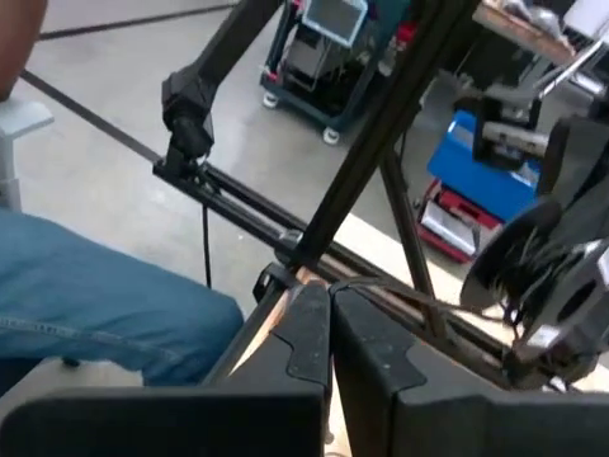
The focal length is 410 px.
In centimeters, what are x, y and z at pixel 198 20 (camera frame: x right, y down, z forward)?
(-79.7, -155.7, 304.6)

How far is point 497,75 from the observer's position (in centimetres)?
277.8

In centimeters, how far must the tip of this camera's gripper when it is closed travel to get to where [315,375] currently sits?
4.8

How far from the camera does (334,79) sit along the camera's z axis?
252.5 centimetres

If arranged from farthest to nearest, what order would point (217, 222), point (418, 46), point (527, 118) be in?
1. point (217, 222)
2. point (418, 46)
3. point (527, 118)

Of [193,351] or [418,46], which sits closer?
[418,46]

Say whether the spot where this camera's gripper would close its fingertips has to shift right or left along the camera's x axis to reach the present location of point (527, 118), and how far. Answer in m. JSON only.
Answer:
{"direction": "right", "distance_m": 0.139}

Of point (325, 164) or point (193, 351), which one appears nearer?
point (193, 351)

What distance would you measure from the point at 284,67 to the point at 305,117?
1.042ft

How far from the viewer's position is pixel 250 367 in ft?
0.206

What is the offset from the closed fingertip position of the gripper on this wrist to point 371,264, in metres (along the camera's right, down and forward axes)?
(0.098, 0.039, 0.548)

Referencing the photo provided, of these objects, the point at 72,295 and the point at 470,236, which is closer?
the point at 72,295

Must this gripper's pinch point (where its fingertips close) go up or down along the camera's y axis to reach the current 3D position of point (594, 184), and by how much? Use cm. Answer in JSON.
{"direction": "up", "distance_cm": 4.3}

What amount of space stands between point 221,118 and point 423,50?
75.91 inches

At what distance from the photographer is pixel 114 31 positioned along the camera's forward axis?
2455 millimetres

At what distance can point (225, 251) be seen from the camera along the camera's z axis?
155.5cm

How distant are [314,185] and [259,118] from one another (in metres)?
0.579

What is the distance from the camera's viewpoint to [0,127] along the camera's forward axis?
2.013ft

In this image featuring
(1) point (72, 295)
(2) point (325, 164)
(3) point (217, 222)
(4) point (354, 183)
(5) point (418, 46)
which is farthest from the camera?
(2) point (325, 164)

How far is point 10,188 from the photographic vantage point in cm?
78.8

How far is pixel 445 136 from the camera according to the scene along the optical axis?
1.840 metres

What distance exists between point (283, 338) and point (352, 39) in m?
2.228

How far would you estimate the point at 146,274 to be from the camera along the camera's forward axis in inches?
24.35

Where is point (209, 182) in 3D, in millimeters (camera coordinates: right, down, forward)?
(-153, -75, 658)

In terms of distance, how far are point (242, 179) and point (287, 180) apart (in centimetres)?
23.9

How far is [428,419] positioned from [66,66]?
2.454m

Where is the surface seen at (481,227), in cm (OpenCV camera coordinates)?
(92.9, -0.3, 218.5)
